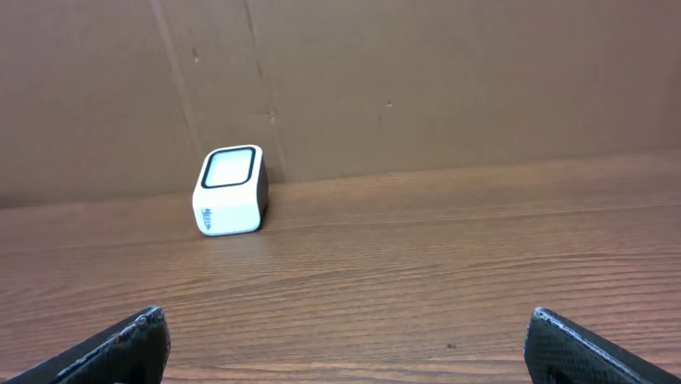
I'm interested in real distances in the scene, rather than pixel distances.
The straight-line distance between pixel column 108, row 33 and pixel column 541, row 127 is 69.4 cm.
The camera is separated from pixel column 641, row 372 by 6.1 cm.
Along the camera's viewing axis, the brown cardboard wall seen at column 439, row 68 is 55.4 cm out.
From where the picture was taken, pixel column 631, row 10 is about 49.8 cm away.
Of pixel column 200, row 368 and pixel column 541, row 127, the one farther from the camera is pixel column 541, row 127.
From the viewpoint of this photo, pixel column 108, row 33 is 57.5 cm away.
